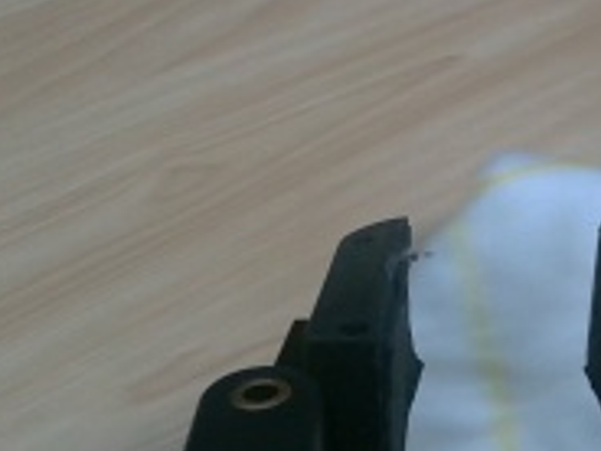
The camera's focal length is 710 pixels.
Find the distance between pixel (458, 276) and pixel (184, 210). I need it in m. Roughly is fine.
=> about 0.08 m
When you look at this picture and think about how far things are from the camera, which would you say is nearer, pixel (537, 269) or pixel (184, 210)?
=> pixel (537, 269)
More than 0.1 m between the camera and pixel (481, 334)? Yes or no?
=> yes
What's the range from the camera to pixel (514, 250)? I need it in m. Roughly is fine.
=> about 0.18 m
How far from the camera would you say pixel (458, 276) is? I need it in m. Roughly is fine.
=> about 0.18 m
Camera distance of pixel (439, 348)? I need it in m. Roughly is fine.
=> about 0.18 m
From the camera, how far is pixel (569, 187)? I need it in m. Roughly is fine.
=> about 0.18 m
